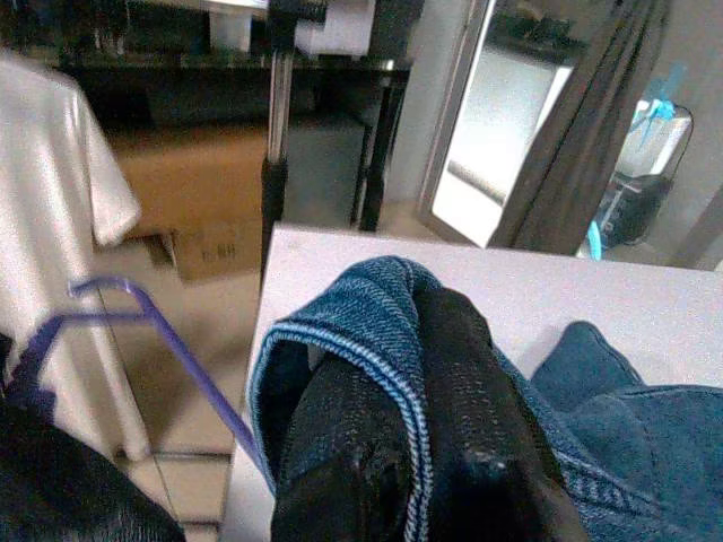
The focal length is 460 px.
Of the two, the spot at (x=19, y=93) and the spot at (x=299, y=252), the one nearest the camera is the spot at (x=299, y=252).
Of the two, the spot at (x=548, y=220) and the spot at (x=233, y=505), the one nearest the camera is the spot at (x=233, y=505).
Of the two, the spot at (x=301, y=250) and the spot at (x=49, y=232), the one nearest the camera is the spot at (x=301, y=250).
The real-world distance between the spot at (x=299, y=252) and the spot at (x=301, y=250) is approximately 0.2in.
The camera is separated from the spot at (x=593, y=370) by 14.1in.
